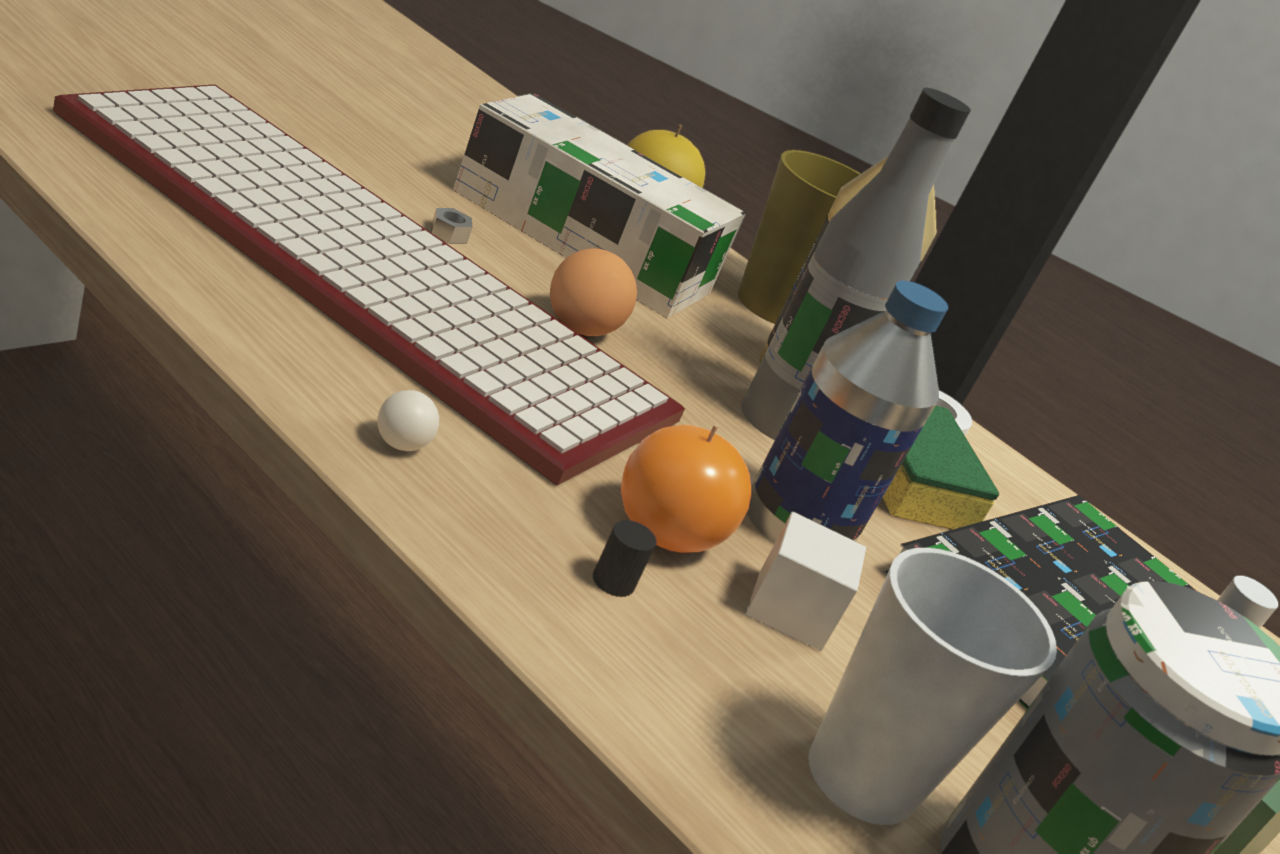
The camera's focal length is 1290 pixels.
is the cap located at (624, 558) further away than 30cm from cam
yes
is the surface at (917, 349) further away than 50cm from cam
yes
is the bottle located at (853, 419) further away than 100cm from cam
no
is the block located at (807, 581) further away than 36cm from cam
yes
